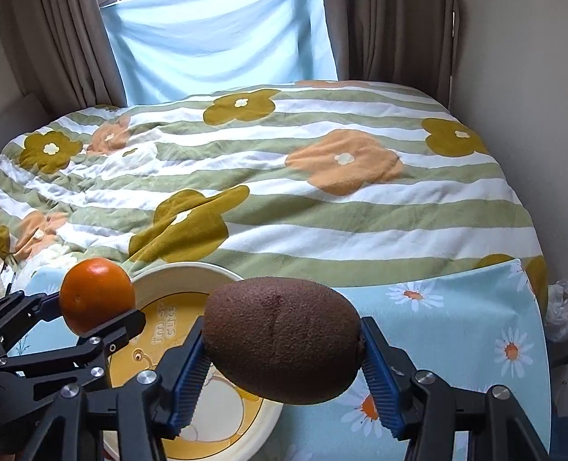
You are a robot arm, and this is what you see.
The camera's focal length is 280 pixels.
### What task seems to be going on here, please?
Moving a brown oval object with a gripper

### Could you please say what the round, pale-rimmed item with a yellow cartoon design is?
A plate

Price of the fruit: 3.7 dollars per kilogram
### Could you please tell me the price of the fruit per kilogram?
3.7 dollars

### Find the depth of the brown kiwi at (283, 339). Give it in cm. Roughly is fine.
9 cm

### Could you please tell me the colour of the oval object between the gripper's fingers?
Dark brown

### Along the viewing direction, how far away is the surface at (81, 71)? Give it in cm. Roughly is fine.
96 cm

